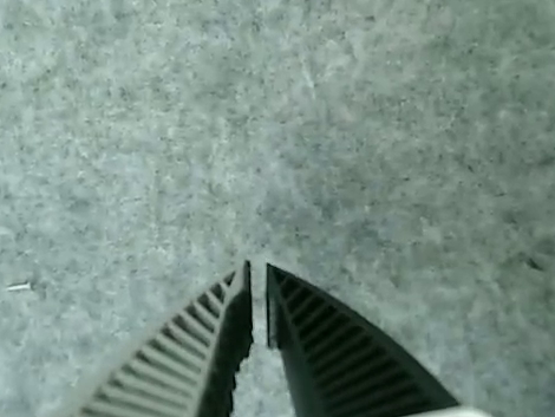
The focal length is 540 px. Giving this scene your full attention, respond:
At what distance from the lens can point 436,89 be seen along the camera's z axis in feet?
0.410

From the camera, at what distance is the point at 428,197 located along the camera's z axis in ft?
0.418

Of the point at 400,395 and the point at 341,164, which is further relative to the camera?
the point at 341,164

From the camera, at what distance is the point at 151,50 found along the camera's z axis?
0.134 metres

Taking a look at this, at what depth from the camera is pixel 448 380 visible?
0.131 metres

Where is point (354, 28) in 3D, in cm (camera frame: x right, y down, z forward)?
(1.9, -4.3, 12.7)

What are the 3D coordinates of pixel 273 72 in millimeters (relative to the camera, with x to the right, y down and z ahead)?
(-1, -33, 130)

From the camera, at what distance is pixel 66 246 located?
0.465 feet

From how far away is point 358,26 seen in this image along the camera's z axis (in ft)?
0.415

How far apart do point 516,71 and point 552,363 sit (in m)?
0.070

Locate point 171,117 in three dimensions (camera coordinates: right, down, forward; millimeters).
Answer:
(-26, -23, 134)

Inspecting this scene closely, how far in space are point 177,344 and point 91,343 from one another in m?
0.057

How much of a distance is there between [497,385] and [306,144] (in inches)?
2.92

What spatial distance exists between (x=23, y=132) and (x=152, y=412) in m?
0.090

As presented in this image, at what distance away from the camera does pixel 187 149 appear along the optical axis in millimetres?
134

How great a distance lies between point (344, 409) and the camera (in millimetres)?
81

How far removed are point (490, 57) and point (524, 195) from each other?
0.033 metres

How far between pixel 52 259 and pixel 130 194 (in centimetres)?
2.7

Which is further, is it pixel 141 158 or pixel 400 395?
pixel 141 158

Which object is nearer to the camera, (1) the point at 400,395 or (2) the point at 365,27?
(1) the point at 400,395

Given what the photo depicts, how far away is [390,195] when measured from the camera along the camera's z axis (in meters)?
0.128
